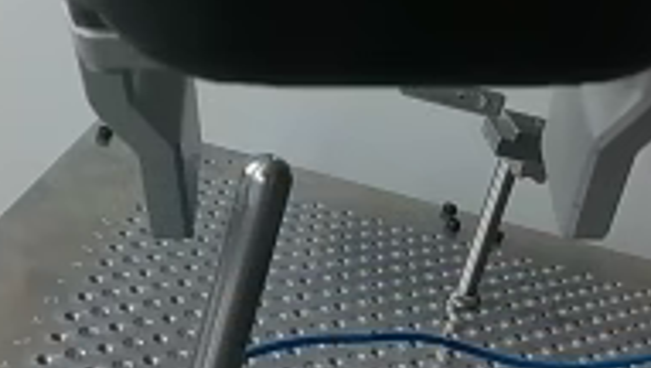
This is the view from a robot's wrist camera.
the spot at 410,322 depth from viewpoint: 544 millimeters
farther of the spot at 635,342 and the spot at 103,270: The spot at 635,342
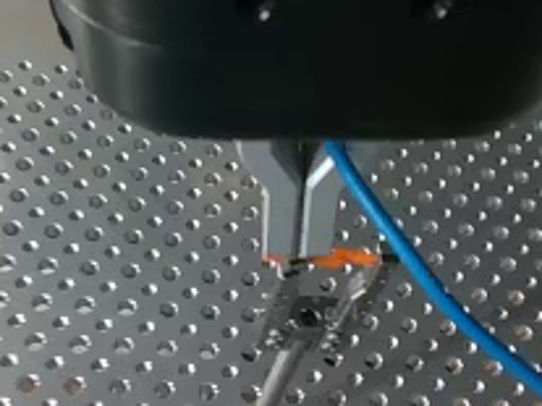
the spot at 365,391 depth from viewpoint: 377 millimeters
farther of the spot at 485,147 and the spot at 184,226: The spot at 485,147
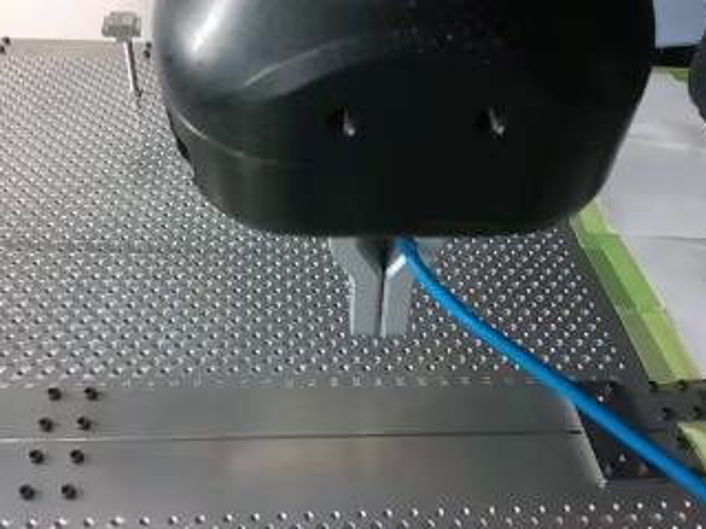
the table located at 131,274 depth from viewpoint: 669 millimeters
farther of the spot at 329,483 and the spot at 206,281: The spot at 206,281
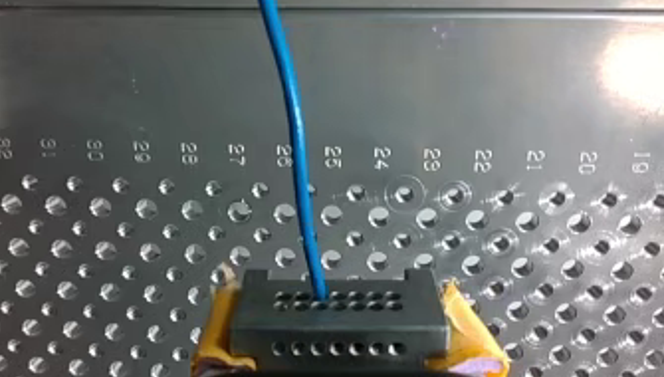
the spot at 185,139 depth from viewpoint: 248 millimeters
